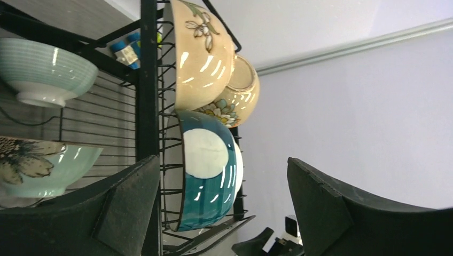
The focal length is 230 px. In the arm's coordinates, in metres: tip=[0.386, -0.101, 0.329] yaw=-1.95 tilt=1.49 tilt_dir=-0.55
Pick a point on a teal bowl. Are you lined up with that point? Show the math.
Teal bowl: at (200, 175)
Where the gripper would land, going straight down: (14, 193)
Error right in the picture ≈ 0.019 m
Error up in the picture ≈ -0.003 m
Picture right, in the arm's axes = (cos(yaw), sin(yaw)) = (cos(-1.95), sin(-1.95)) = (-0.370, -0.929)
Picture up, in the arm's axes = (-sin(yaw), cos(yaw)) = (0.929, -0.370)
Move = error right × picture right + error up × picture up = 0.019 × (-0.370, -0.929) + (-0.003) × (0.929, -0.370) = (-0.010, -0.017) m
New position = tip + move = (0.386, -0.101) + (-0.010, -0.017) = (0.376, -0.118) m
Length of the move = √((-0.010)² + (-0.017)²) = 0.01972 m
Lined up (within 0.02 m)? 0.01972 < 0.02, so yes
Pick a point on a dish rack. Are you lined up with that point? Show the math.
Dish rack: at (123, 101)
Where the gripper would land, going straight down: (14, 193)
Error right in the picture ≈ 0.141 m
Error up in the picture ≈ 0.230 m
Picture right, in the arm's axes = (cos(yaw), sin(yaw)) = (cos(-1.95), sin(-1.95)) = (-0.370, -0.929)
Picture up, in the arm's axes = (-sin(yaw), cos(yaw)) = (0.929, -0.370)
Move = error right × picture right + error up × picture up = 0.141 × (-0.370, -0.929) + 0.230 × (0.929, -0.370) = (0.162, -0.216) m
New position = tip + move = (0.386, -0.101) + (0.162, -0.216) = (0.548, -0.317) m
Length of the move = √(0.162² + (-0.216)²) = 0.270 m
Lined up (within 0.02 m)? 0.270 ≥ 0.02, so no
